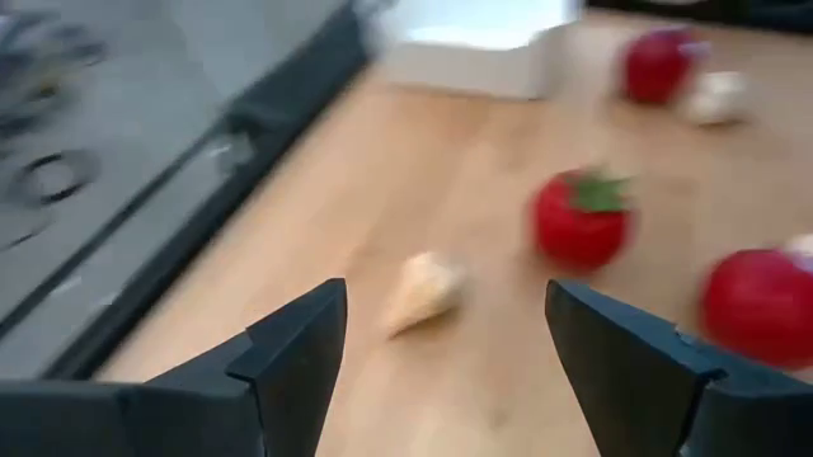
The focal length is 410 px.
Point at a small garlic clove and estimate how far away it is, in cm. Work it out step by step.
Position in the image: (426, 291)
Endpoints: (405, 263), (431, 318)
Size in pixels = √((431 - 405)² + (318 - 263)²) = 61 px
Actual size ≈ 4.0 cm
Distance = focal length · actual size / size in pixels = 410 · 4.0 / 61 = 26.9 cm
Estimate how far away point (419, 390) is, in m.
0.254
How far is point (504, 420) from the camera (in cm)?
24.1
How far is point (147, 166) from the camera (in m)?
1.613
